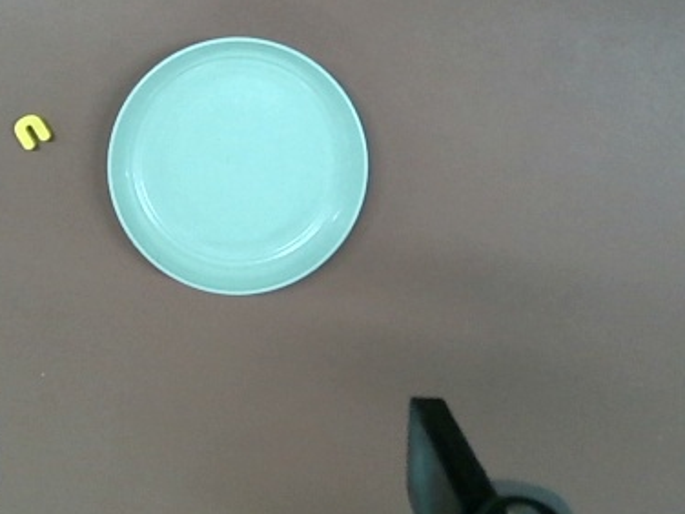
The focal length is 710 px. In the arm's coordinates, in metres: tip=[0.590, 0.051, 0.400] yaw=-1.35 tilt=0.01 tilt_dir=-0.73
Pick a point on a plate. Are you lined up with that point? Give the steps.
Plate: pixel (239, 143)
Going straight down, the gripper lands at: (230, 176)
Gap right in the picture ≈ 0.007 m
Gap up in the picture ≈ 0.027 m
Picture right, in the arm's axes = (cos(yaw), sin(yaw)) = (cos(-1.35), sin(-1.35)) = (0.219, -0.976)
Picture up, in the arm's axes = (-sin(yaw), cos(yaw)) = (0.976, 0.219)
Move = gap right × picture right + gap up × picture up = 0.007 × (0.219, -0.976) + 0.027 × (0.976, 0.219) = (0.028, -0.001) m
New position = tip + move = (0.590, 0.051) + (0.028, -0.001) = (0.618, 0.050) m
Distance to move = √(0.028² + (-0.001)²) = 0.028 m
Lined up (within 0.02 m)? 0.028 ≥ 0.02, so no
